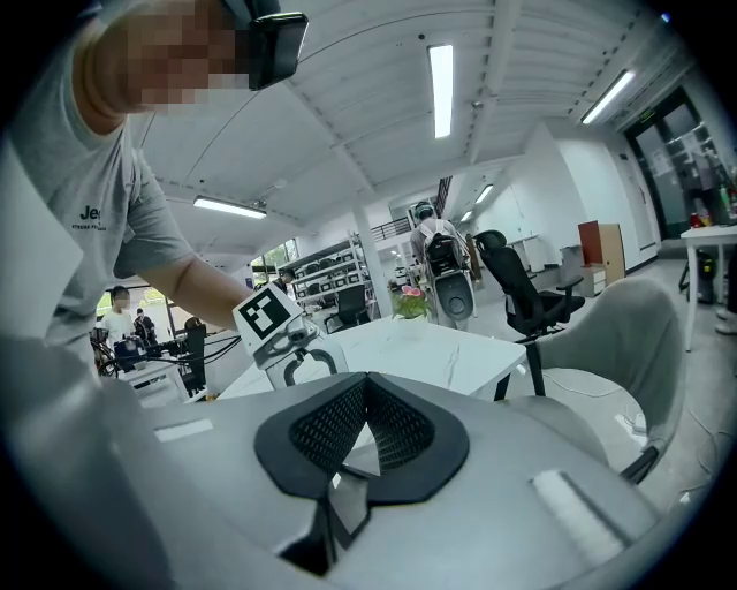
Would you say the flower pot at x=409, y=302 is behind pixel x=496, y=262, depth-wise, from the camera's view? Return a boolean.
Answer: false
Estimate the distance from the camera to pixel x=222, y=231. Tell me briefly.
Answer: About 2.98 meters from the camera.
Can you tell how far pixel x=220, y=235 is from the camera? Tell me briefly.
Answer: 3.12 meters or so.
Is pixel x=221, y=186 less than 4 meters out from the lens? Return a boolean.
Answer: true
Looking at this photo, is pixel x=283, y=140 or pixel x=394, y=361 farther from where the picture was taken? Answer in a sentence.
Answer: Pixel x=283, y=140 is the farther one.
Length of the straight line joining the flower pot at x=409, y=302 and pixel x=407, y=331? Answer in a sentence.
Answer: It's about 0.09 meters.
